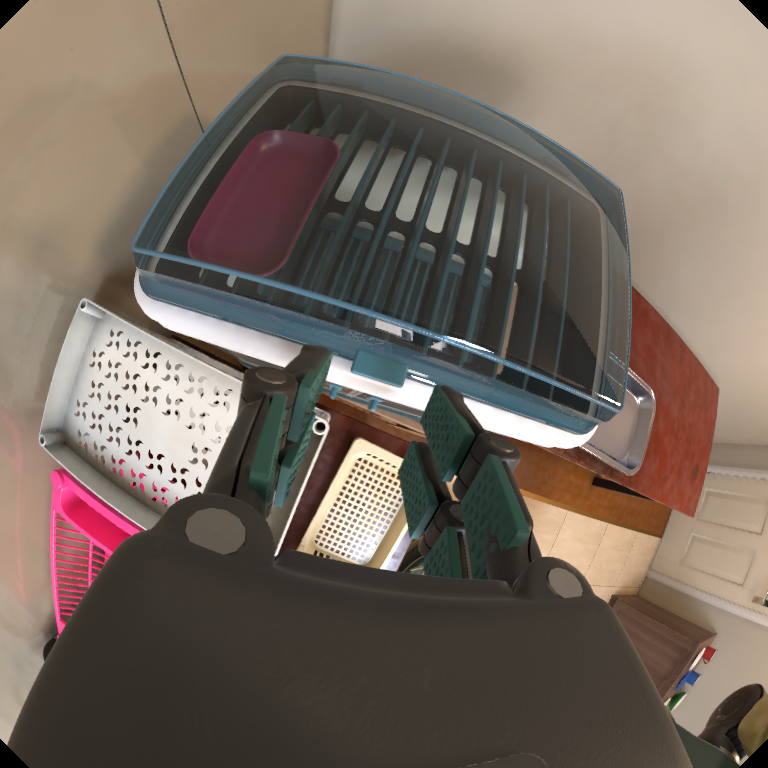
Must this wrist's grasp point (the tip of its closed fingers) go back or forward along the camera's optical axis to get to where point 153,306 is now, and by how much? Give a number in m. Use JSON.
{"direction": "forward", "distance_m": 0.042}

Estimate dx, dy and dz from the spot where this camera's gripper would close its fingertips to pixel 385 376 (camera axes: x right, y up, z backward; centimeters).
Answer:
(0.8, 2.5, -5.2)

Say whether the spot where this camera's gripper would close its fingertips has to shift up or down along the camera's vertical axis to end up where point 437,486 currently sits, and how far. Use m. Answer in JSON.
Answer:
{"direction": "down", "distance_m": 0.019}

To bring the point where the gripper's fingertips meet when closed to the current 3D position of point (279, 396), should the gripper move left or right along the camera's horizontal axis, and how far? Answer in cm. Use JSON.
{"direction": "left", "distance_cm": 2.0}

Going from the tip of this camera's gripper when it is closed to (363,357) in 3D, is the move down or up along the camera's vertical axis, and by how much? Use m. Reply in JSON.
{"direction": "up", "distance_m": 0.036}

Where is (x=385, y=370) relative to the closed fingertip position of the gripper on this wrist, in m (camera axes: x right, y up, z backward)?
(0.008, 0.029, -0.052)

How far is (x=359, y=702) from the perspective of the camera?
0.02 metres

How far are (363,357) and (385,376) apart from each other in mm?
17

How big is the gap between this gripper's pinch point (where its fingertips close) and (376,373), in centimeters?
5.8

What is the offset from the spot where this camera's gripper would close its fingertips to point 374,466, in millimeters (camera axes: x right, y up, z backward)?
(-11, -134, -453)

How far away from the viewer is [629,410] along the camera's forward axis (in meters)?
0.70

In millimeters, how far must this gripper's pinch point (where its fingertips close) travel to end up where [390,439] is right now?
470

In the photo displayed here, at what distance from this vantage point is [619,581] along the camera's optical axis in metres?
1.39

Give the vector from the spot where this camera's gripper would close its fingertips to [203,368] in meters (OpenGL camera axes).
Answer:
(-0.189, 0.038, -0.175)

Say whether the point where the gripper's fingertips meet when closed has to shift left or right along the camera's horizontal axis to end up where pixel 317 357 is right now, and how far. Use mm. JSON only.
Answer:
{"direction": "left", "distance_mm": 18}

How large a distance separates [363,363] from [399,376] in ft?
0.07

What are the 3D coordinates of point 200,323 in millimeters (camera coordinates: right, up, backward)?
(-117, 39, -175)

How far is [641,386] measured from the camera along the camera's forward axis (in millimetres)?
671

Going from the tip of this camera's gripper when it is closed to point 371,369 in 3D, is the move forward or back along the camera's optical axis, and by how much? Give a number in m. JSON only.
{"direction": "forward", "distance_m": 0.051}
